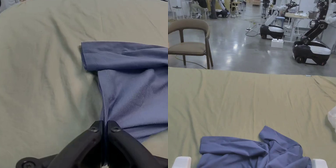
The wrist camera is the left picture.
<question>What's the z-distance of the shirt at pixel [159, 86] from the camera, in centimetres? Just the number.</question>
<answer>16.7</answer>
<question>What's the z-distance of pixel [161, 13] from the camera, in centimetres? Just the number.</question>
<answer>39.1</answer>
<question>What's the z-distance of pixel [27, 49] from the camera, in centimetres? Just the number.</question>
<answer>27.8</answer>
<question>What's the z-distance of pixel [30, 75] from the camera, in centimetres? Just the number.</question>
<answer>22.8</answer>
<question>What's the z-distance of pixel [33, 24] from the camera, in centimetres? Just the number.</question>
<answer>36.1</answer>
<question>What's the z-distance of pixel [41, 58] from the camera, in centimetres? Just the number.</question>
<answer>25.2</answer>
